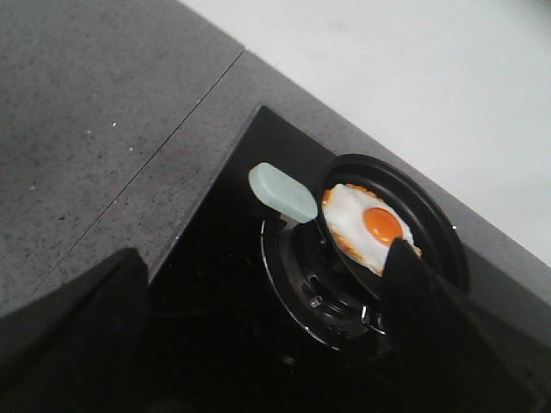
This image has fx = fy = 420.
Quick one: depth of the point at (253,98), in centimeters? Digits only.
=> 53
Work out how much farther the point at (207,74) lies from the camera than the point at (138,385) does. (in centimeters) Digits only.
=> 24
Tell me the distance from the viewpoint to the point at (364,54). (in centimeters) Digits only.
=> 56
How far off is the point at (55,33) from whoever took this picture, in centimeters? Digits only.
=> 42
Check if the point at (228,212) is closer to camera than the point at (327,40).
=> Yep
